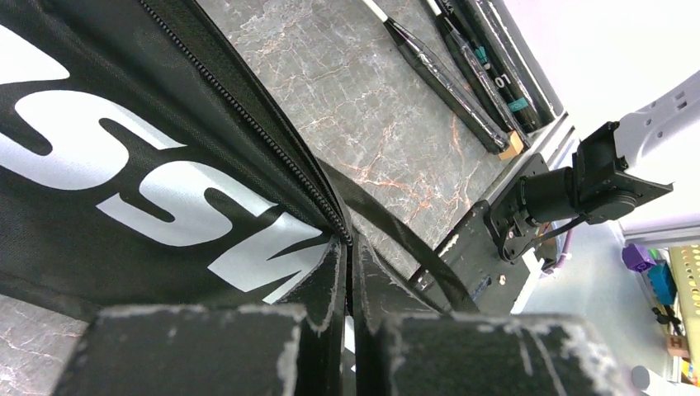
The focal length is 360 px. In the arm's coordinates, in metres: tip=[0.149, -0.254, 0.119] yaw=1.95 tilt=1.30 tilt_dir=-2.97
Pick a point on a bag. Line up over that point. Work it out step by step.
Bag: pixel (173, 205)
Spot straight below the gripper: (250, 274)
Error right in the picture ≈ -0.062 m
Error up in the picture ≈ 0.017 m
Picture right, in the arm's axes = (cos(yaw), sin(yaw)) = (cos(1.95), sin(1.95)) = (-0.370, 0.929)
Picture up, in the arm's axes = (-sin(yaw), cos(yaw)) = (-0.929, -0.370)
Move = error right × picture right + error up × picture up = -0.062 × (-0.370, 0.929) + 0.017 × (-0.929, -0.370) = (0.007, -0.064) m
Goal = tip + move = (0.149, -0.254) + (0.007, -0.064) = (0.156, -0.318) m
Distance to move = √(0.007² + (-0.064)²) = 0.064 m
Lined up before moving (within 0.02 m)? 0.064 ≥ 0.02, so no
